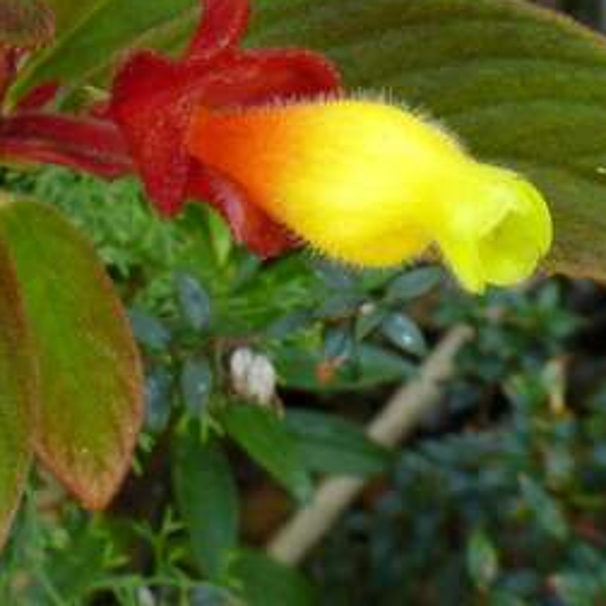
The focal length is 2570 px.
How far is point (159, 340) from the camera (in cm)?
27.3
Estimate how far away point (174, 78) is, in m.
0.23
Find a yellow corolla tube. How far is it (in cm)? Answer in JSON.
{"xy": [381, 186], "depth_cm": 21.3}
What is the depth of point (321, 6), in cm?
24.5
